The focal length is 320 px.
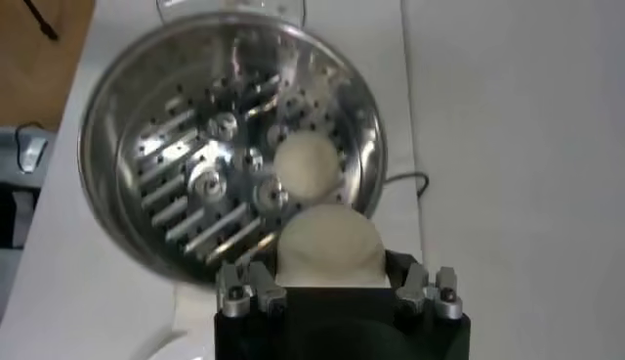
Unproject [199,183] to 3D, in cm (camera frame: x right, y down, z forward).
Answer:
(-13.6, 0.0, 37.7)

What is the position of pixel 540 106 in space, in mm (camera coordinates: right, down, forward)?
(480, -166, 686)

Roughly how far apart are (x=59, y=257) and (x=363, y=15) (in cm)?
68.3

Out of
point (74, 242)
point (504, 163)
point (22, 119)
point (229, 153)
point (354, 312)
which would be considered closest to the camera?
point (354, 312)

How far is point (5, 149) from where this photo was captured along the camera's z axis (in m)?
0.994

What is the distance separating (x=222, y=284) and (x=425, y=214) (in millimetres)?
466

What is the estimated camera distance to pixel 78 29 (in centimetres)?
137.7

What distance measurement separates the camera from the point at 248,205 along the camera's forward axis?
37.9 centimetres

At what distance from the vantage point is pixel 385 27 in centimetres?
67.7

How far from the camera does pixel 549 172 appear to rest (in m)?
0.638

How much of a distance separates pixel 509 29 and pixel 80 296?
0.961m

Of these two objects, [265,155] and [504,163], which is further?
[504,163]

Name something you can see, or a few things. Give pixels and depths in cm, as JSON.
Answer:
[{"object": "steamer", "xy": [146, 147], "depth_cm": 37.3}, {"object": "held baozi", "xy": [330, 247], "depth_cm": 21.2}]

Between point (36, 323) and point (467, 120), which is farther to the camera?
point (467, 120)

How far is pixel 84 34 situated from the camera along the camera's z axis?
4.516 feet

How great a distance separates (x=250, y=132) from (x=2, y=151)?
3.478 feet

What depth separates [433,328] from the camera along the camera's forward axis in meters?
0.142

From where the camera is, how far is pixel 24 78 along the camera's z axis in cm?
129.0
